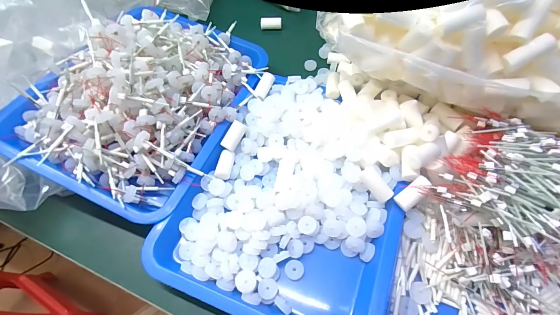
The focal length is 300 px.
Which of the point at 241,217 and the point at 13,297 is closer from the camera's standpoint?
the point at 241,217

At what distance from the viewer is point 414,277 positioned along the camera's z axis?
320mm

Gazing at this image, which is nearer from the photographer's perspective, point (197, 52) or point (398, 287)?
point (398, 287)

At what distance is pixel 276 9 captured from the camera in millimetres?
628

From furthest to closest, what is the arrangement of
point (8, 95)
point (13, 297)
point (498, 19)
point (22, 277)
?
1. point (13, 297)
2. point (22, 277)
3. point (8, 95)
4. point (498, 19)

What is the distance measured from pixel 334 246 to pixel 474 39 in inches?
10.39

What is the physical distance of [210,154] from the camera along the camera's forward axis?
395 millimetres

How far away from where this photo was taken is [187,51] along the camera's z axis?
415mm

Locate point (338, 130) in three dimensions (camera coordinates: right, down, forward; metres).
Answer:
(0.078, -0.036, 0.388)

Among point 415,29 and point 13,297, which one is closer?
point 415,29

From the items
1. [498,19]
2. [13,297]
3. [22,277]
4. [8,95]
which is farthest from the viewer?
[13,297]

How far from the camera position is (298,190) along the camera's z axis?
36.5 centimetres

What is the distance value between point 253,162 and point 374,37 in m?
0.21

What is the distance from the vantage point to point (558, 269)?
306 mm

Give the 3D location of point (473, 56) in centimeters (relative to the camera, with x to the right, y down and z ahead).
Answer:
(20.5, -10.7, 31.3)

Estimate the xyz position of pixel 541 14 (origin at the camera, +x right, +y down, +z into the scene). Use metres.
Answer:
(0.249, -0.136, 0.282)

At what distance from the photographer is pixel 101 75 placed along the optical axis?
348 millimetres

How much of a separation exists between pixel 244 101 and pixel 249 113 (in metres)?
0.02

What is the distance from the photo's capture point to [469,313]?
0.30 m

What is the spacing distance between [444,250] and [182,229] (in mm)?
299

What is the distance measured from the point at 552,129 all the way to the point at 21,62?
0.69 meters

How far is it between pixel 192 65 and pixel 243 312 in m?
0.32

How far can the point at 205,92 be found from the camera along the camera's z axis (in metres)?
0.39
